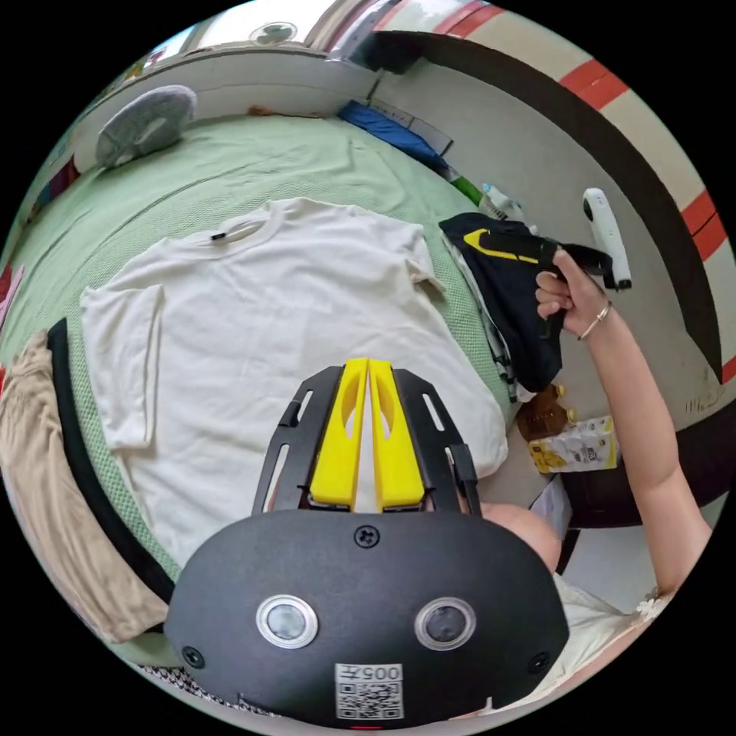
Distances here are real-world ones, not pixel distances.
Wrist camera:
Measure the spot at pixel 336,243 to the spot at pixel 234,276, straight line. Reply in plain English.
roughly 18.5 centimetres

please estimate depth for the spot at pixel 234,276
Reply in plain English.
Its depth is about 25.1 centimetres.

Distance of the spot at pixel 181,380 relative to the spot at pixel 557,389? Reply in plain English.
Estimated: 156.0 centimetres.

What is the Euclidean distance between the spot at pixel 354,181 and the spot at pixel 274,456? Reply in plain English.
Best guess: 67.2 centimetres.

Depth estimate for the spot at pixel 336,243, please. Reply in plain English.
About 34.1 centimetres.

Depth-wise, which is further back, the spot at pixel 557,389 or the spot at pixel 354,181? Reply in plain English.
the spot at pixel 557,389

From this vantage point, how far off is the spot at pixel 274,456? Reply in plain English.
Maybe 7.0 centimetres.

